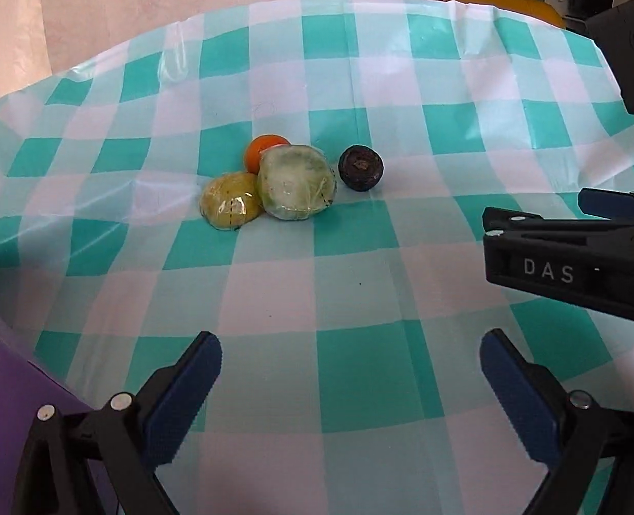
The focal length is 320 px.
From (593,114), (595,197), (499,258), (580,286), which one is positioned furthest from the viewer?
(593,114)

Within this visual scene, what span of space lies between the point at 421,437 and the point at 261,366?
8.5 centimetres

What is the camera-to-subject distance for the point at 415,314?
167mm

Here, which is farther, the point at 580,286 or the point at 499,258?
the point at 499,258

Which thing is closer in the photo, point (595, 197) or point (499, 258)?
point (499, 258)

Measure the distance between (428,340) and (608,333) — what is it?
4.83 inches

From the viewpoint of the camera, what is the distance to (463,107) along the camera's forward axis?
26.9 centimetres

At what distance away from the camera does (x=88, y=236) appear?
0.746 ft

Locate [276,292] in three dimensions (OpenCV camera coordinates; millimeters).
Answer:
(-24, 21, 189)

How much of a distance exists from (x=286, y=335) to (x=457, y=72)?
0.996 ft

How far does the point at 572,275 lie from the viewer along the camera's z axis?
7.6 centimetres

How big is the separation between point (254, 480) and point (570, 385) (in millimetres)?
162

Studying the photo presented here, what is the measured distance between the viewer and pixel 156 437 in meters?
0.066

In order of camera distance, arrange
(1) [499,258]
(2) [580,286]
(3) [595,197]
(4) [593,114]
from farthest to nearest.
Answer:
(4) [593,114], (3) [595,197], (1) [499,258], (2) [580,286]

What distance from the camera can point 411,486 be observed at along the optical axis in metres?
0.103

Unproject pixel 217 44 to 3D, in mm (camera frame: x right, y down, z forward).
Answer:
(-115, -225, 273)

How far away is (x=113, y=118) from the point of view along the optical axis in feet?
0.918

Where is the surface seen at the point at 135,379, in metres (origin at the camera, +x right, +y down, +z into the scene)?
(-0.107, 0.070, 0.152)

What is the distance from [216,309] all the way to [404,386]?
116 millimetres

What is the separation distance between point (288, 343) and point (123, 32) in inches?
35.25

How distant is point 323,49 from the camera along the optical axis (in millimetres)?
268

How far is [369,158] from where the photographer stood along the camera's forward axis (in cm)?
24.9

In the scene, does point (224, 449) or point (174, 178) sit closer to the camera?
point (224, 449)
